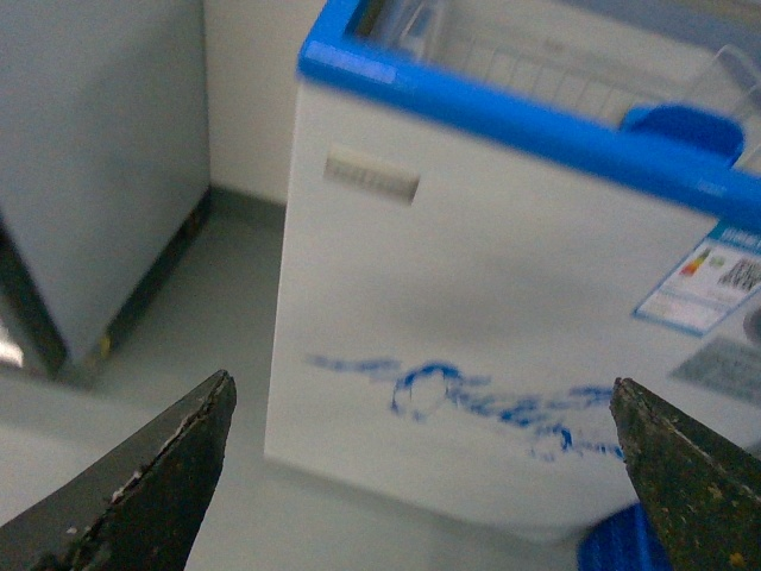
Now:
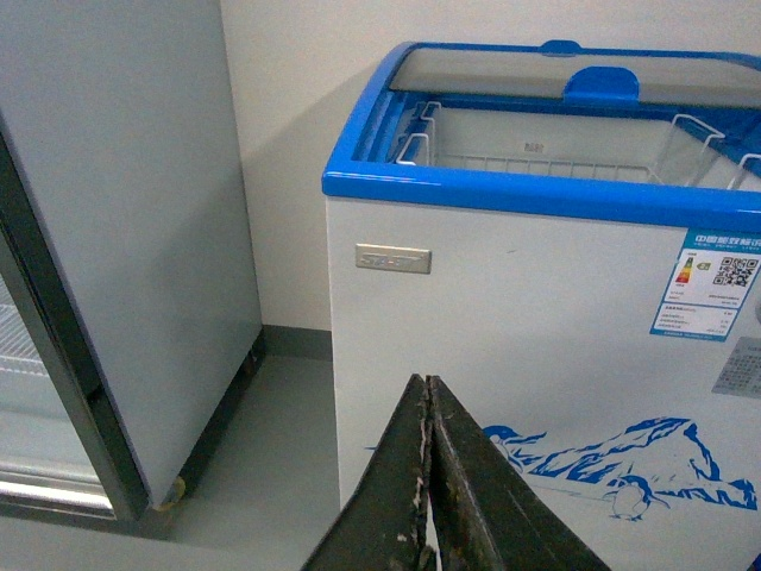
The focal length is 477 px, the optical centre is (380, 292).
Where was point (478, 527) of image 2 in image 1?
on the gripper
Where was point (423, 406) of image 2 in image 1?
on the gripper
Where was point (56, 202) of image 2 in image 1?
out of view
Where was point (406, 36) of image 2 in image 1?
out of view
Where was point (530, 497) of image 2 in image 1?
on the gripper
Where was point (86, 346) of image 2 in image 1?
out of view
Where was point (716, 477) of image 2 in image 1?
hidden
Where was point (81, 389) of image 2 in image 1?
out of view
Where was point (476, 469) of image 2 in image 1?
on the gripper
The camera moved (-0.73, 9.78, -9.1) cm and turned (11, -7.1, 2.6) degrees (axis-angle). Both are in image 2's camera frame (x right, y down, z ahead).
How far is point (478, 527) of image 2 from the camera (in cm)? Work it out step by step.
Match in image 1: it moves with the camera, so can't triangulate
Depth ≈ 6.3 cm
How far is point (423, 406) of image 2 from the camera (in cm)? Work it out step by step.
Match in image 1: it moves with the camera, so can't triangulate
Depth ≈ 8.7 cm
